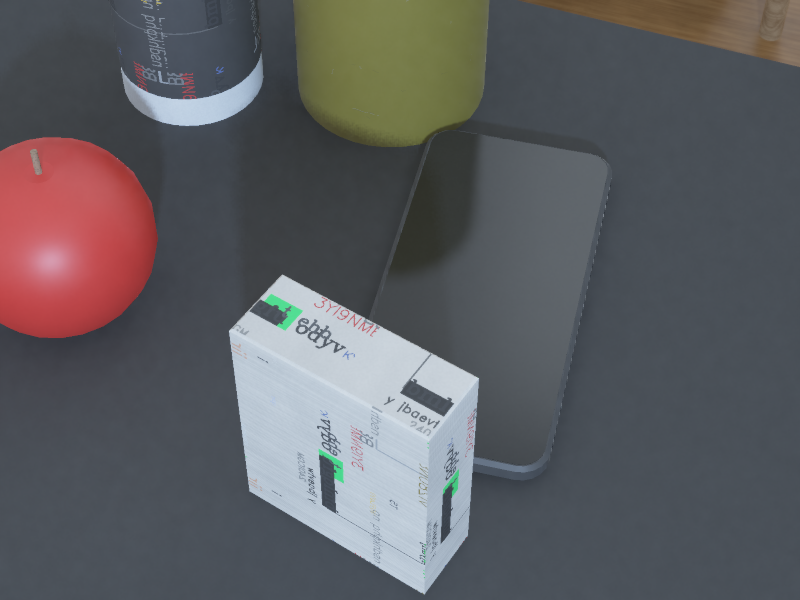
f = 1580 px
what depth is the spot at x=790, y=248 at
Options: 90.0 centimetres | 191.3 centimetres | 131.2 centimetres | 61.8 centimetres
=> 61.8 centimetres
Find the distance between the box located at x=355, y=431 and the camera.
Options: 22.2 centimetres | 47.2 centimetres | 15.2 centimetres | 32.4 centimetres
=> 47.2 centimetres
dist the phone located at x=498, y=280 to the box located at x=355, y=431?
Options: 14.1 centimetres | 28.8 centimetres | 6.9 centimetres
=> 14.1 centimetres
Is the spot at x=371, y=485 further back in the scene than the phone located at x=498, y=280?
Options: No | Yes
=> No
